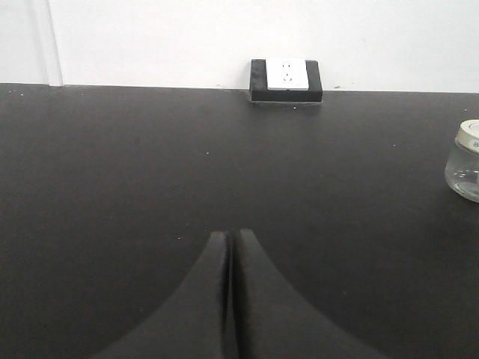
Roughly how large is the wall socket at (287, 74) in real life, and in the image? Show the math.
Real size ~ 8.6 cm
Edges: (266, 74), (307, 74)
Apparent size = 307 - 266 = 41 px
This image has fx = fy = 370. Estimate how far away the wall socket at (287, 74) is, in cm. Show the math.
Distance = focal length * real size / apparent size = 370 * 8.6 / 41 = 77.6 cm
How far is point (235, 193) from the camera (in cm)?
44.0
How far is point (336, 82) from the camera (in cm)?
85.2
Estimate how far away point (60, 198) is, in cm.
42.0
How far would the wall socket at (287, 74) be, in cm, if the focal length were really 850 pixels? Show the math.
Distance = focal length * real size / apparent size = 850 * 8.6 / 41 = 178.3 cm
